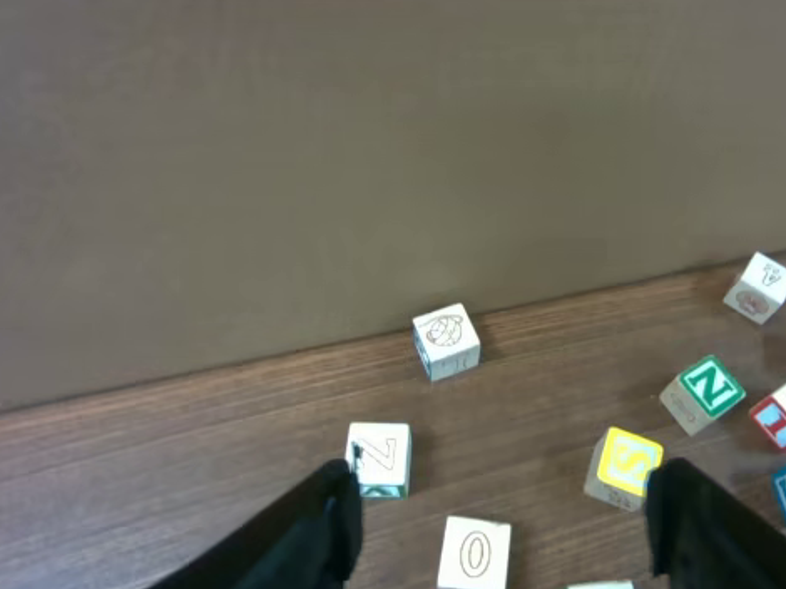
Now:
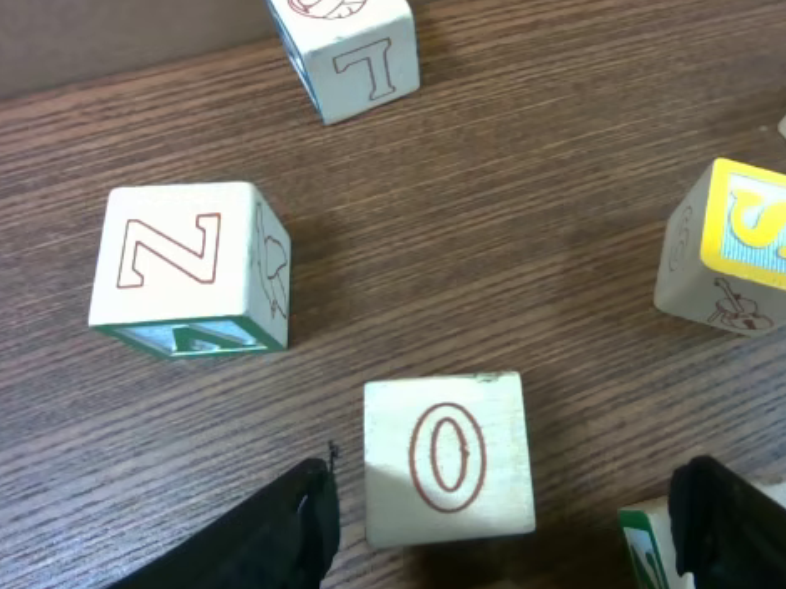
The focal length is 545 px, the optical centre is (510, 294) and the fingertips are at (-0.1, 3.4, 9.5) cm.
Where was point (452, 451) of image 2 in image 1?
[477, 552]
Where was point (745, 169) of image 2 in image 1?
[622, 433]
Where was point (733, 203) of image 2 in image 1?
[615, 449]
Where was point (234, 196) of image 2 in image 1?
[402, 431]
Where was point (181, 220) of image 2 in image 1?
[380, 440]
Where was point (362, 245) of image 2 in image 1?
[445, 447]
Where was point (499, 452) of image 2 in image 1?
[496, 556]
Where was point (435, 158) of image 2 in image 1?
[484, 404]
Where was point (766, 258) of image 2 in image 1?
[629, 478]
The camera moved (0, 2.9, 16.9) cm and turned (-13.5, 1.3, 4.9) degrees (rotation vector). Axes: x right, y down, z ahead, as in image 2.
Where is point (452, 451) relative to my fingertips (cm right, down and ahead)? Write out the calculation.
Match in image 1: (477, 552)
Lens distortion: too large to triangulate
Depth by eye ≈ 10.3 cm
Right of the camera = (x − centre x) × depth ÷ focal length = (452 − 510) × 10.3 ÷ 545 = -1.1 cm
Down from the camera = (y − centre y) × depth ÷ focal length = (451 − 294) × 10.3 ÷ 545 = 3.0 cm
Offset = (right, down, depth) − fingertips = (-1.1, 3.0, 10.3) − (-0.1, 3.4, 9.5) = (-1.0, -0.4, 0.8) cm
Between the fingers? maybe
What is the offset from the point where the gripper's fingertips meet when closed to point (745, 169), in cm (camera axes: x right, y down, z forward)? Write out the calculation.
Match in image 1: (622, 433)
Lens distortion: small
Without the rotation = (622, 433) rotated by (13.5, -1.3, -4.9) degrees = (612, 292)
Shift in x = 612 − 745 = -133 px
Pixels from centre = 612 − 510 = 102 px
Depth = (focal length × move right − pixels from centre × move ahead) ÷ shift = (545 × 0 − 102 × 16.9) ÷ (-133) = (0 − 1723.8) ÷ (-133) = -1723.8 ÷ (-133) = 13.0 cm
Right of the camera = (x − centre x) × depth ÷ focal length = (745 − 510) × 13.0 ÷ 545 = 5.6 cm
Down from the camera = (y − centre y) × depth ÷ focal length = (169 − 294) × 13.0 ÷ 545 = -3.0 cm
Offset = (right, down, depth) − fingertips = (5.6, -3.0, 13.0) − (-0.1, 3.4, 9.5) = (5.7, -6.4, 3.5) cm
Between the fingers? no
